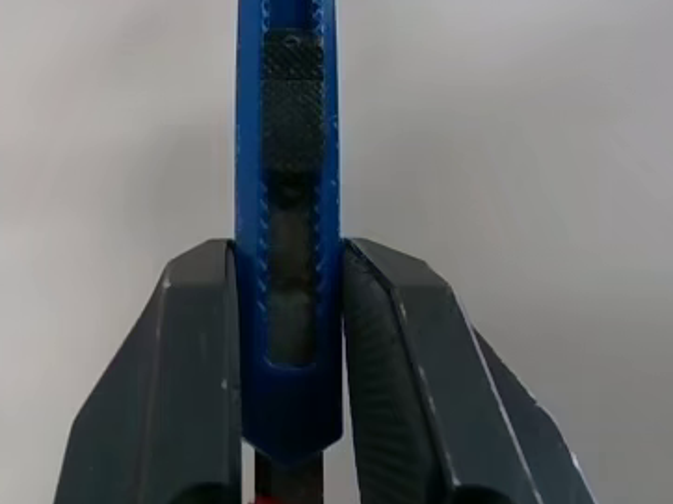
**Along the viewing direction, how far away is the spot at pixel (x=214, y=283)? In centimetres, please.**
Its depth is about 7.6 centimeters.

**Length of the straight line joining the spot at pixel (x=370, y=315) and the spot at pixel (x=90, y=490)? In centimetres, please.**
It's about 3.4 centimeters.

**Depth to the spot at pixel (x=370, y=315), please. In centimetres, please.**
It's roughly 8.0 centimeters from the lens.

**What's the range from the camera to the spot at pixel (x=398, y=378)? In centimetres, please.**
Approximately 7.0 centimeters.

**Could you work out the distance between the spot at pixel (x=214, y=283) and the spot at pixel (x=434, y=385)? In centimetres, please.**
About 2.5 centimeters.

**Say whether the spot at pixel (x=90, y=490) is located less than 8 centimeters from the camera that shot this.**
Yep

